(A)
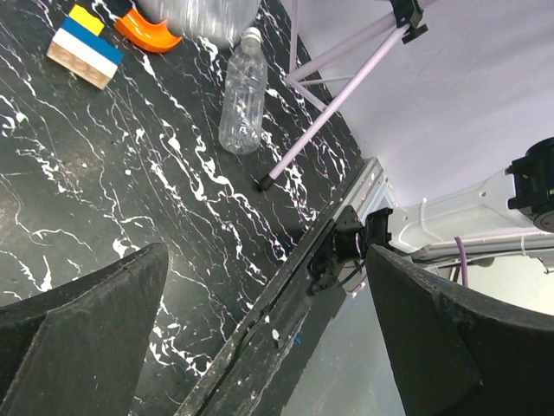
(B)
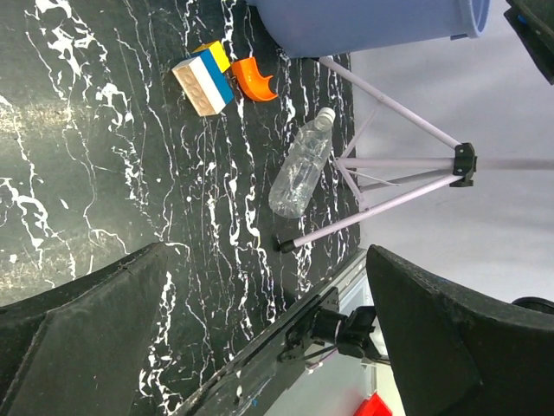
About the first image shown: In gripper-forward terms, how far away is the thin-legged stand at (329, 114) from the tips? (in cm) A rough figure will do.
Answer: 35 centimeters
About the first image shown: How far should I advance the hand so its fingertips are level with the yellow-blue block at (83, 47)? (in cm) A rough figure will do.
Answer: 29 centimeters
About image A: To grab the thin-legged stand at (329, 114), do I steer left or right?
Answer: right
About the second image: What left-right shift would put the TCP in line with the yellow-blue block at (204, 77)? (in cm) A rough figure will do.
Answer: left by 7 centimeters
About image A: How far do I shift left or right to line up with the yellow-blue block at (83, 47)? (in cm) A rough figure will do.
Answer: left by 21 centimeters
